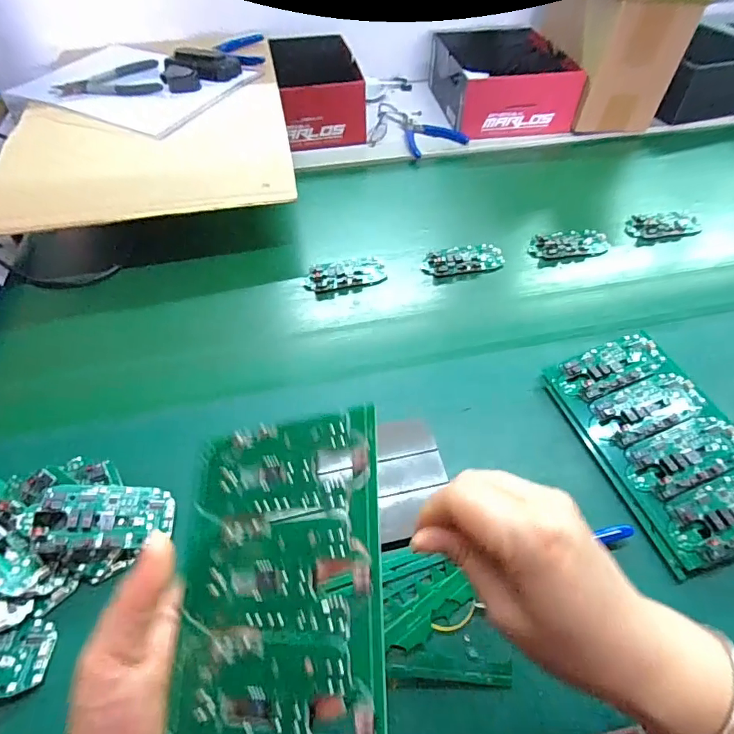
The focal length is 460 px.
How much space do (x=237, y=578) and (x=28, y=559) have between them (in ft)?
0.70

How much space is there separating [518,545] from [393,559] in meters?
0.17

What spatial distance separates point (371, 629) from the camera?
0.590 ft

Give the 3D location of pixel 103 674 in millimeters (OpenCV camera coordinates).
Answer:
(-109, 127, 191)

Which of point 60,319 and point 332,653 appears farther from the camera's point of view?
point 60,319

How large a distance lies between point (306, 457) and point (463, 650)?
0.638ft

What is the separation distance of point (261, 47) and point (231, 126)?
0.28m

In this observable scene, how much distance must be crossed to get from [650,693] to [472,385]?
284 mm

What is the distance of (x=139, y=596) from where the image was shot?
19.8 centimetres

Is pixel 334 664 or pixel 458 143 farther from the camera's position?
pixel 458 143

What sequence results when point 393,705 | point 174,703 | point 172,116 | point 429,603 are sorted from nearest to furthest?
point 174,703 → point 393,705 → point 429,603 → point 172,116

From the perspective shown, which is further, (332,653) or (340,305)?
(340,305)

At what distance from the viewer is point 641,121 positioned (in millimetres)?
734

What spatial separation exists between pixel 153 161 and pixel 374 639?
571 mm

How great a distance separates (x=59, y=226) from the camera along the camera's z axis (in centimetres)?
50.8

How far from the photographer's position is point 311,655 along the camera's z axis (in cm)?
18.7

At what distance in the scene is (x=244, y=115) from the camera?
1.954ft

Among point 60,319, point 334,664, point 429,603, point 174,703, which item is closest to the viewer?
point 334,664

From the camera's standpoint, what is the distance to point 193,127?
0.57 m

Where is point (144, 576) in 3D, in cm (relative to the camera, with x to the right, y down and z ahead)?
(-9.5, 9.0, 19.9)

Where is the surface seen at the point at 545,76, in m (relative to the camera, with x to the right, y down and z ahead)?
(0.266, -0.433, 0.691)

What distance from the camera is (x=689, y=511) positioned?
0.35m

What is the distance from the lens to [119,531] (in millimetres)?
342
